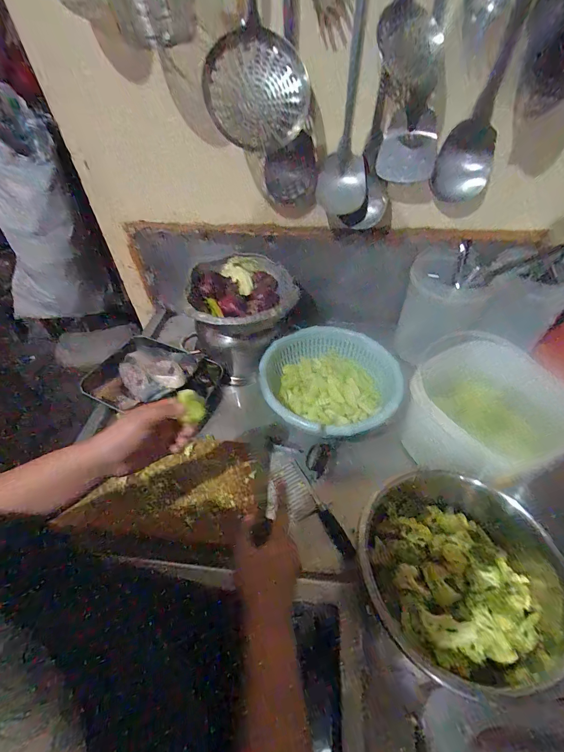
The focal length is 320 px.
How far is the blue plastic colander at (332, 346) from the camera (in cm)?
66.0
